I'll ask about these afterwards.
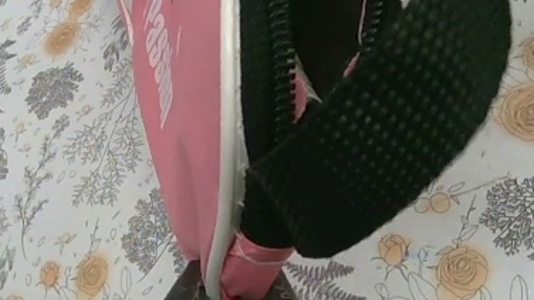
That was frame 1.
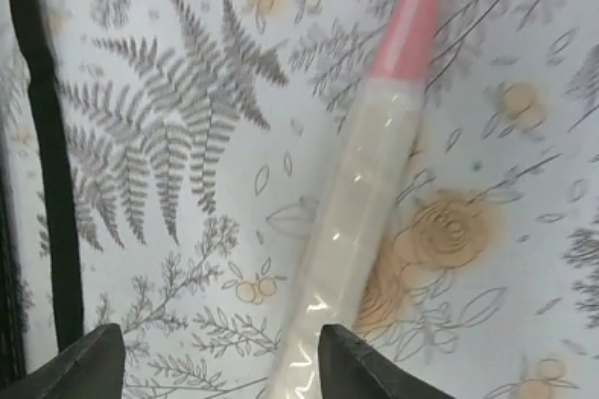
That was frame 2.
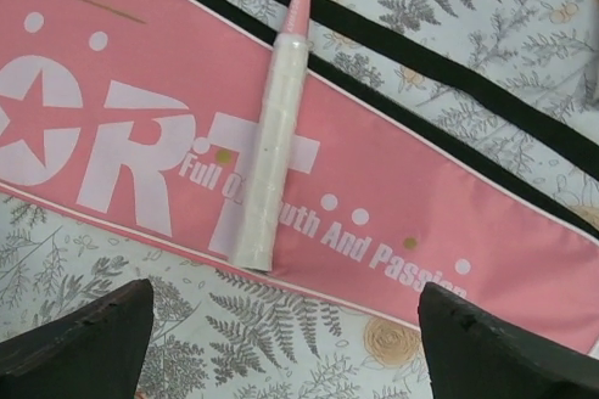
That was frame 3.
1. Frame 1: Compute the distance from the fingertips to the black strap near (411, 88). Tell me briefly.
The black strap near (411, 88) is 3.4 in away.
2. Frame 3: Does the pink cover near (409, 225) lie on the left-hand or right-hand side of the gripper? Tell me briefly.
Easy: right.
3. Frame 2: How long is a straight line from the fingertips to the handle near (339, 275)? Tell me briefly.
Something like 3.3 in.
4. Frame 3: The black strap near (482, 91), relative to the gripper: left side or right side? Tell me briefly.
Right, judging by the image.
